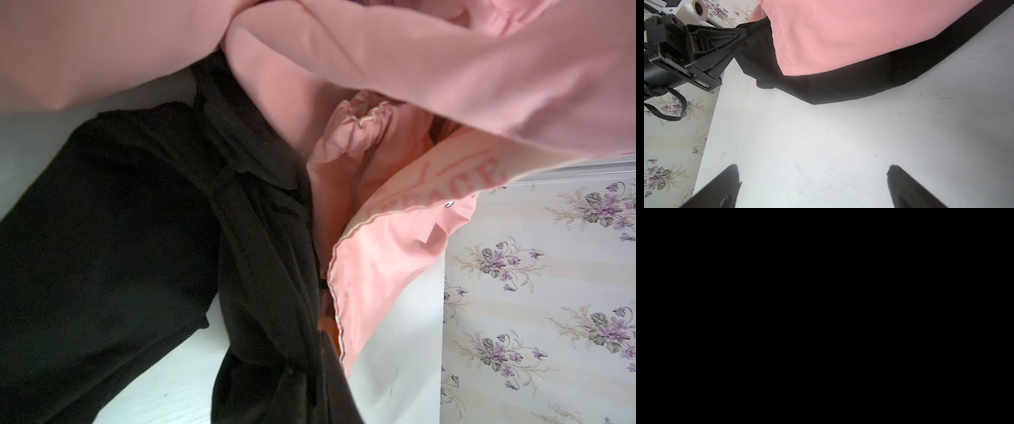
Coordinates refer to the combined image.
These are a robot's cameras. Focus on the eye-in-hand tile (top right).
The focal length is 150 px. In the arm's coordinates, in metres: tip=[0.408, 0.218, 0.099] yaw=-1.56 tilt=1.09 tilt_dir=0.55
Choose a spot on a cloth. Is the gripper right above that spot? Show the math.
Cloth: pixel (850, 82)
Spot straight below the gripper: (873, 165)
Offset right in the image ≈ -0.005 m
Offset up in the image ≈ 0.082 m
Image right, in the arm's axes = (cos(yaw), sin(yaw)) = (cos(-1.56), sin(-1.56)) = (0.011, -1.000)
Image up, in the arm's axes = (-sin(yaw), cos(yaw)) = (1.000, 0.011)
Move = offset right × image right + offset up × image up = -0.005 × (0.011, -1.000) + 0.082 × (1.000, 0.011) = (0.082, 0.006) m
Target = tip + move = (0.408, 0.218) + (0.082, 0.006) = (0.490, 0.224) m
Distance to move = √(0.082² + 0.006²) = 0.082 m
Lined up (within 0.02 m)? 0.082 ≥ 0.02, so no
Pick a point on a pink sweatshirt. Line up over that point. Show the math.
Pink sweatshirt: pixel (850, 9)
Spot straight below the gripper: (873, 165)
Offset right in the image ≈ 0.023 m (measured in the arm's xy plane; from this camera angle, the point appears left of the landing spot)
Offset up in the image ≈ 0.141 m
Image right, in the arm's axes = (cos(yaw), sin(yaw)) = (cos(-1.56), sin(-1.56)) = (0.011, -1.000)
Image up, in the arm's axes = (-sin(yaw), cos(yaw)) = (1.000, 0.011)
Move = offset right × image right + offset up × image up = 0.023 × (0.011, -1.000) + 0.141 × (1.000, 0.011) = (0.141, -0.021) m
Target = tip + move = (0.408, 0.218) + (0.141, -0.021) = (0.549, 0.197) m
Distance to move = √(0.141² + (-0.021)²) = 0.143 m
Lined up to begin with (within 0.02 m)? 0.143 ≥ 0.02, so no
